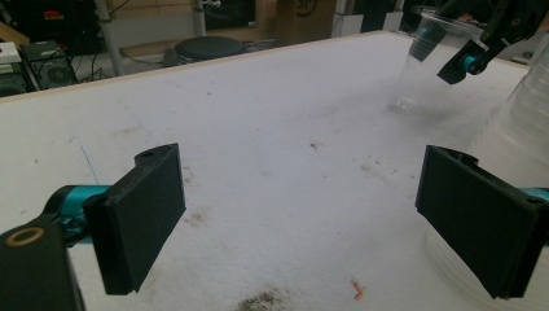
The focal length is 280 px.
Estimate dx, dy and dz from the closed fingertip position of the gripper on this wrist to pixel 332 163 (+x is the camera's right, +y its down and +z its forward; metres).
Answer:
(0.039, 0.001, 0.125)

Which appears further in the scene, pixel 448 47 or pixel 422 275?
pixel 448 47

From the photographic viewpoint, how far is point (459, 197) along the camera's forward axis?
81 mm

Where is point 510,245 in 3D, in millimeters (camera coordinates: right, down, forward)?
(54, 21, 64)

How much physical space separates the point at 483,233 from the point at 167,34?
189.6 cm

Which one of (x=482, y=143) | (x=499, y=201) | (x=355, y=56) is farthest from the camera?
(x=355, y=56)

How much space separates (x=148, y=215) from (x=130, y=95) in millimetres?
292

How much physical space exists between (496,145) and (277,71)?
0.326 m

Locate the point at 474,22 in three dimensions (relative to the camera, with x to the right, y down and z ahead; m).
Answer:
(0.205, -0.134, 0.283)

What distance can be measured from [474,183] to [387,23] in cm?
286.4

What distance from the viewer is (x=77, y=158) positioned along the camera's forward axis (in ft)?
0.732

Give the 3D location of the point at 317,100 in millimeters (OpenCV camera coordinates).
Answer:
(54, -66, 340)

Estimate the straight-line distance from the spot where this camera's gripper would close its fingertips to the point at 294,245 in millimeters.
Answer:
74

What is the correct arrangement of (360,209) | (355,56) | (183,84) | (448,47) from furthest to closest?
(355,56), (183,84), (448,47), (360,209)

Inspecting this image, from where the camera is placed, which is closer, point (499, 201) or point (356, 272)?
point (499, 201)

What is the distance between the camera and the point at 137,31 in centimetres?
156.8

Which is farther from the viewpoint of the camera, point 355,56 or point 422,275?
point 355,56

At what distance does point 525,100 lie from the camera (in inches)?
4.55

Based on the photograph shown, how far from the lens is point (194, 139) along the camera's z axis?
0.256 m

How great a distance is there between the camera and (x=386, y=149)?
0.261m

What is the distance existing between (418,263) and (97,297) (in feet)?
0.572

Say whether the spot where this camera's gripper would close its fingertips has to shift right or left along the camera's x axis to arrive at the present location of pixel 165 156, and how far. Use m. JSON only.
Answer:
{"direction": "left", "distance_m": 0.046}

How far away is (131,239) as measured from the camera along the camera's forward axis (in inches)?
2.67

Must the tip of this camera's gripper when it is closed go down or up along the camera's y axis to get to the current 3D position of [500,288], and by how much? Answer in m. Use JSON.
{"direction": "down", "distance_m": 0.025}

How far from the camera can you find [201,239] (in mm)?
168

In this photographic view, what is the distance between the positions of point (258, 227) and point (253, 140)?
10.2 cm

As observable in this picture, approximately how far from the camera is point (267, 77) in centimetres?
39.4
